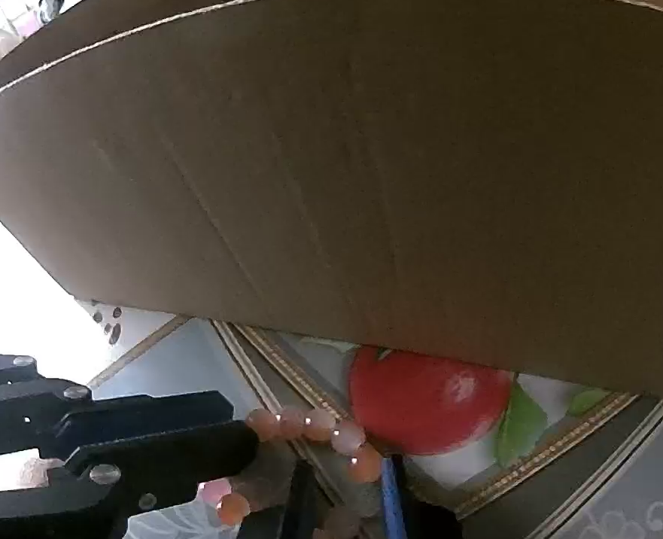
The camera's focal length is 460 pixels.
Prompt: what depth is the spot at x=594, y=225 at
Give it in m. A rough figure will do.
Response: 0.08 m or so.

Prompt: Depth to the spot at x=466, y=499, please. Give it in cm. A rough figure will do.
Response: It's 11 cm away.

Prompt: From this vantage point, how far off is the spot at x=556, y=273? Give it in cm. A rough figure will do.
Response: Around 9 cm.

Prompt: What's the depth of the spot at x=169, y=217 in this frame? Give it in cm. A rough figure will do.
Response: Estimated at 12 cm.

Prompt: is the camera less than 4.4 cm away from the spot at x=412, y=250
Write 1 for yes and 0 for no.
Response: 0

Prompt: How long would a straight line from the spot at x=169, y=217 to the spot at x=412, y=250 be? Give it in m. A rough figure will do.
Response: 0.07 m or so.

